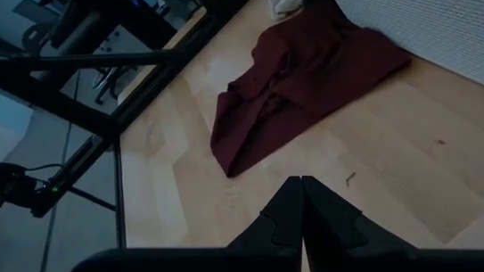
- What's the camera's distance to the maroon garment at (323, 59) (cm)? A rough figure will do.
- 35 centimeters
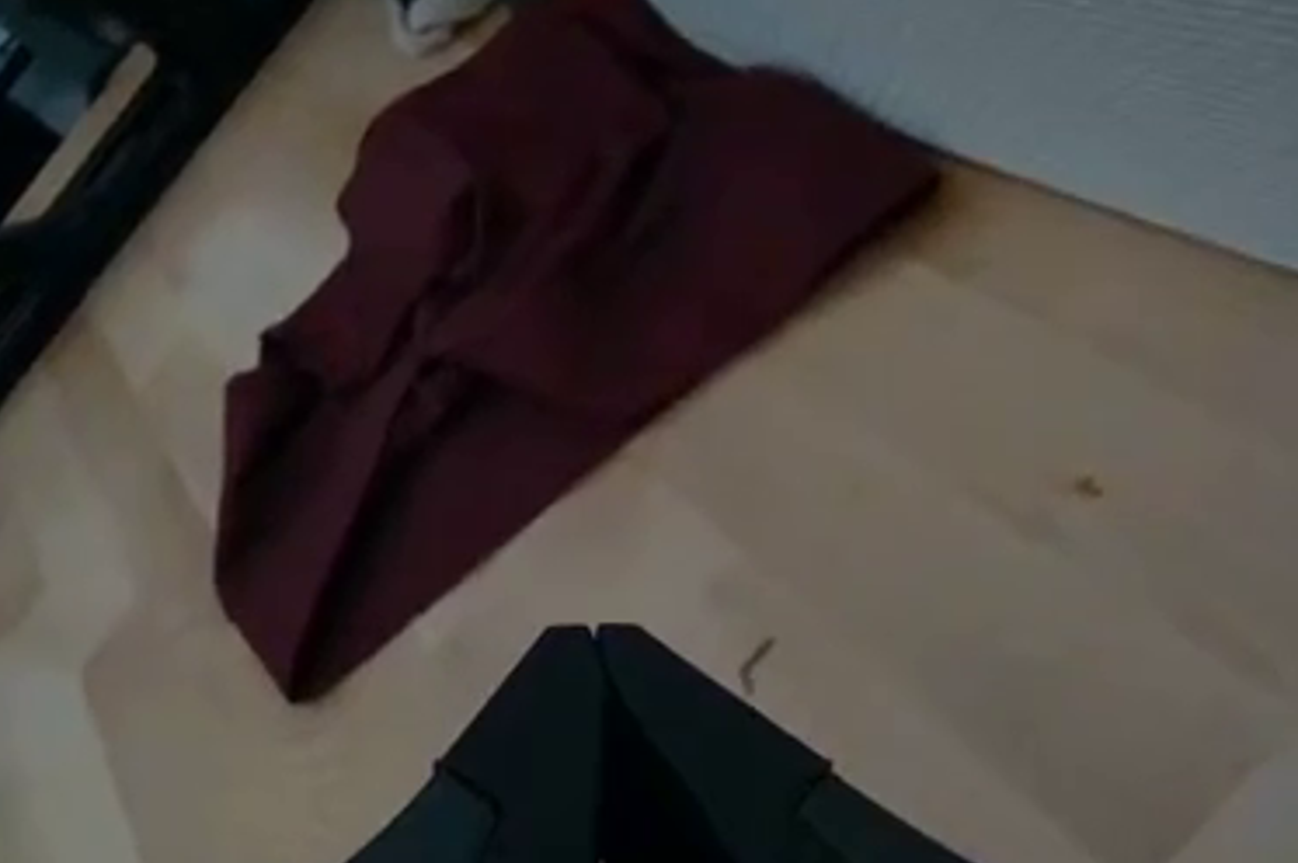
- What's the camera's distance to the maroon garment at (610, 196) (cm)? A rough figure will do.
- 35 centimeters
